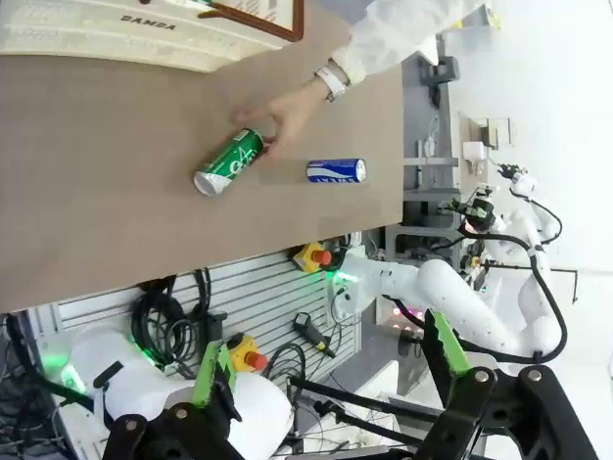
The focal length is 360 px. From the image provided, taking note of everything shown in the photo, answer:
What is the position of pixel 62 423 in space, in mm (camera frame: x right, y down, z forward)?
(-453, 354, 471)

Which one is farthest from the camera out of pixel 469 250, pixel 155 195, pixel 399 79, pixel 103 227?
pixel 469 250

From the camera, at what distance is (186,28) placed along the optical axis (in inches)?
14.40

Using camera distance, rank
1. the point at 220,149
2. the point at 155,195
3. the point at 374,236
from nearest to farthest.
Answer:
the point at 155,195 < the point at 220,149 < the point at 374,236

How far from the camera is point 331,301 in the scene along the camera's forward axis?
114.4 cm

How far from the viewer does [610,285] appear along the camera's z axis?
3179 mm

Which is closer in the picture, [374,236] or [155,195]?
[155,195]

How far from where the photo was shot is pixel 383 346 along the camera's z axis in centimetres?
334.1

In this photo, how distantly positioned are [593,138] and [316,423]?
13.868 feet

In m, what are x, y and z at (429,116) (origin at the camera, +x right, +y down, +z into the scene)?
(1.468, -1.360, 3.936)

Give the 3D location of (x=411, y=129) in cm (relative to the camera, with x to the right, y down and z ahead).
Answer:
(111.4, -106.8, 355.5)

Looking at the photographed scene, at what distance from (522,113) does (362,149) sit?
12.346ft

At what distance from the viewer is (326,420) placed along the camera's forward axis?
3.322ft

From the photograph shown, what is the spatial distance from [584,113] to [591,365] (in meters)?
3.269

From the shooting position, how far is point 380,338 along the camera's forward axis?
3.279 meters

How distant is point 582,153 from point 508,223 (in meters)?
3.431

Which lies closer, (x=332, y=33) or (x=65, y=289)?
(x=65, y=289)

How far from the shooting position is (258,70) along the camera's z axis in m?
0.645

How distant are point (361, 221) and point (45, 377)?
0.866 metres

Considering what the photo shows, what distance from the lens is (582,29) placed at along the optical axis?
2.763 metres

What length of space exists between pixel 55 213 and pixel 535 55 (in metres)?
4.712

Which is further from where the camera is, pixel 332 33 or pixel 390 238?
pixel 390 238

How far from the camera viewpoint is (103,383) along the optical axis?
0.429 meters
